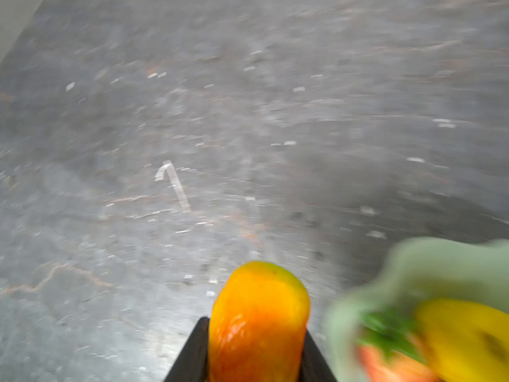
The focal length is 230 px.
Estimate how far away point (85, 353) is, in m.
0.25
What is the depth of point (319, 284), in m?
0.24
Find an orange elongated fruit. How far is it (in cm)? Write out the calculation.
Location: (261, 309)
Edge pixels: (209, 329), (304, 338)
Apparent size = sqrt((304 - 209)^2 + (338 - 329)^2) = 95 px
Actual size: about 3.1 cm
Distance from the camera = focal length * actual size / apparent size = 230 * 3.1 / 95 = 7.5 cm
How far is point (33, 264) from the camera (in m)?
0.28
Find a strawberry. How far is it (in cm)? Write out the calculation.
Location: (404, 381)
Edge pixels: (367, 374), (420, 348)
Apparent size = sqrt((420 - 367)^2 + (374 - 348)^2) = 59 px
Actual size: about 4.3 cm
Distance from the camera = focal length * actual size / apparent size = 230 * 4.3 / 59 = 16.8 cm
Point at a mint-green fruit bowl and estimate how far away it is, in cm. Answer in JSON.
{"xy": [506, 275], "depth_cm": 17.6}
